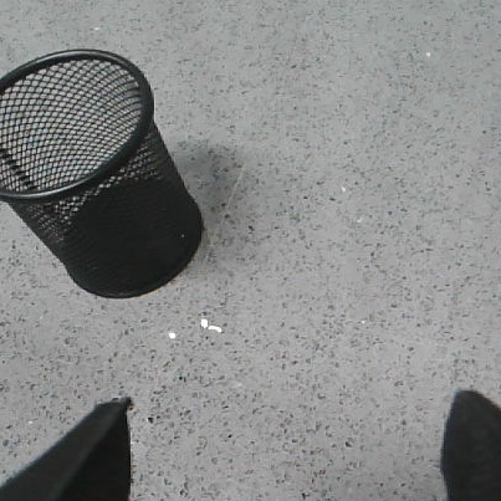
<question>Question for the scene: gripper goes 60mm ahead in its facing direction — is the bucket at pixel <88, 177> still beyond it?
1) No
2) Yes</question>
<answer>2</answer>
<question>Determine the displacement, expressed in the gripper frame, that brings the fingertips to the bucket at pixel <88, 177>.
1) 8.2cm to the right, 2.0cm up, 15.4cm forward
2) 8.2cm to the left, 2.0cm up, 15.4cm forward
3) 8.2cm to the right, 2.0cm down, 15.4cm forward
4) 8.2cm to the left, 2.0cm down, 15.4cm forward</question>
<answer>2</answer>
